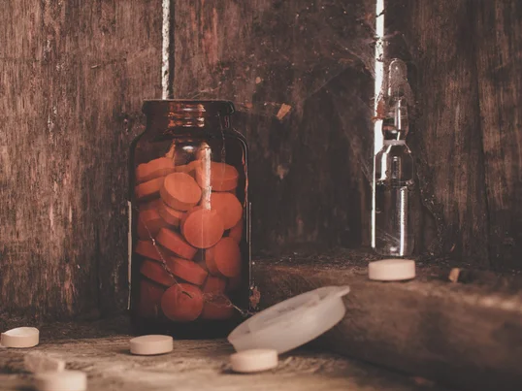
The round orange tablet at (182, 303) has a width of 11 mm.
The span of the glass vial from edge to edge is 11 mm.
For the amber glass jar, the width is 32 mm.
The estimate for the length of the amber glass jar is 65 mm.
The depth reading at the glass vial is 359 mm.
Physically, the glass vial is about 58 mm in length.
